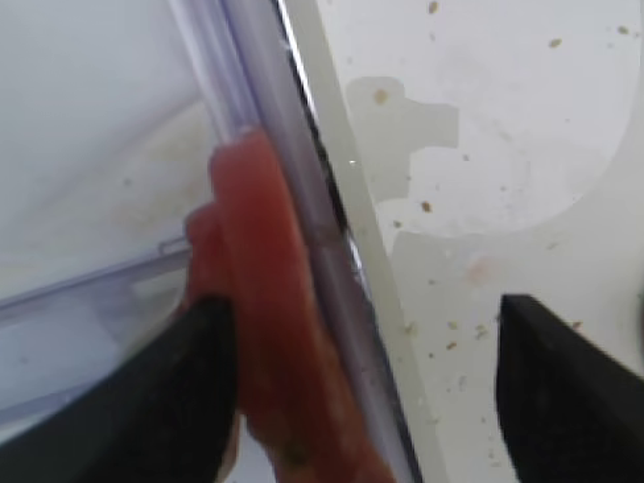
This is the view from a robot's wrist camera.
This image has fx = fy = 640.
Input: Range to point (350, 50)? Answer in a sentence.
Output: Point (350, 50) appears at a camera distance of 156 millimetres.
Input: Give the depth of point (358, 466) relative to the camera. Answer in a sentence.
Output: Point (358, 466) is at a depth of 125 millimetres.
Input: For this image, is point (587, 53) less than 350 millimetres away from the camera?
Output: Yes.
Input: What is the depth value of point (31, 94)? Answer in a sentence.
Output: Point (31, 94) sits 157 millimetres from the camera.
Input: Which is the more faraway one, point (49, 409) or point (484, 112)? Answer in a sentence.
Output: Of point (49, 409) and point (484, 112), the one with the larger depth is point (49, 409).
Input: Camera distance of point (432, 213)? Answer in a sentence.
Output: Point (432, 213) is at a depth of 174 millimetres.
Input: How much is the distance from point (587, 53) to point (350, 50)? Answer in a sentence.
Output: distance from point (587, 53) to point (350, 50) is roughly 62 millimetres
